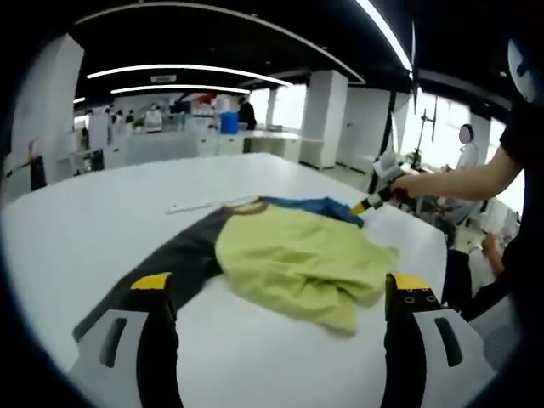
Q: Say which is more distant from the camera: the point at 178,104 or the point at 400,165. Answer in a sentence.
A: The point at 178,104 is farther.
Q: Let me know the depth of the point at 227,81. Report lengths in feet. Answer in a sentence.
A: The point at 227,81 sits about 16.6 feet away.
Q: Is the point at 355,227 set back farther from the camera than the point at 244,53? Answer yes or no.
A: No.
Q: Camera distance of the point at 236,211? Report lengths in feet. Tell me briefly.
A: 1.5 feet or so.
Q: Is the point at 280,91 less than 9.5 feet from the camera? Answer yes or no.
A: No.
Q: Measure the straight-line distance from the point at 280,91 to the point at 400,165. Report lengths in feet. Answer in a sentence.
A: It comes to 19.4 feet.
